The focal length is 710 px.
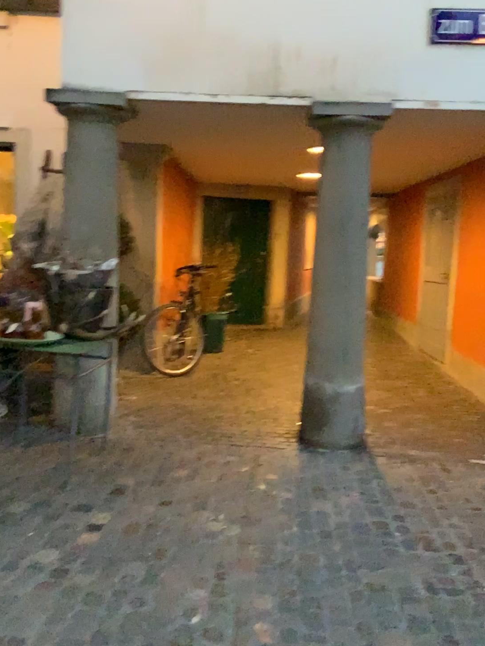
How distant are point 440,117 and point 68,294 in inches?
104

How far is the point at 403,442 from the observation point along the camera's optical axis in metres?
4.94

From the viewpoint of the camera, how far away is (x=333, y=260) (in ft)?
15.1

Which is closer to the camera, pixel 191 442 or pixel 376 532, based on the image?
pixel 376 532

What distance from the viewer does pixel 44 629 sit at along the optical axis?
2385 millimetres

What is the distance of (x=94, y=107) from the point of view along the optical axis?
184 inches

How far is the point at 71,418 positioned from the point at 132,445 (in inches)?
17.1

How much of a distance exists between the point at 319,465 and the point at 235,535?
1.21 metres

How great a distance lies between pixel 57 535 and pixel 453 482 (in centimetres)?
228

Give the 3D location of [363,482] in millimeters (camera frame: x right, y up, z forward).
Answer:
(686, -905, 4049)

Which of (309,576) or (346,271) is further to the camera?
(346,271)

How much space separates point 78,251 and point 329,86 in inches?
75.8

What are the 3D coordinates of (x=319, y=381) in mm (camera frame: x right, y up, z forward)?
(514, -391, 4735)

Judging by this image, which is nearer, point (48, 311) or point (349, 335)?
point (48, 311)

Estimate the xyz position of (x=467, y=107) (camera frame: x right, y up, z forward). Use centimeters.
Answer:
(143, 137, 448)

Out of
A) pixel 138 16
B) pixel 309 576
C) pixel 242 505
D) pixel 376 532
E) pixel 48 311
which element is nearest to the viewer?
pixel 309 576

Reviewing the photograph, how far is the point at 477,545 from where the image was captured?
3290 mm

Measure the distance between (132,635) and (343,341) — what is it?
2.72m

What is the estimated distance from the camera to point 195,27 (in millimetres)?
4461

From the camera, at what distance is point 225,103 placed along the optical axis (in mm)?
4497

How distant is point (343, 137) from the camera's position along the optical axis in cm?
464

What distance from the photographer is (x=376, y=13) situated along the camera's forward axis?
4.40m

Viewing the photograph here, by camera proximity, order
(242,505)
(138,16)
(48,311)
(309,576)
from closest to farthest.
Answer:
(309,576)
(242,505)
(48,311)
(138,16)
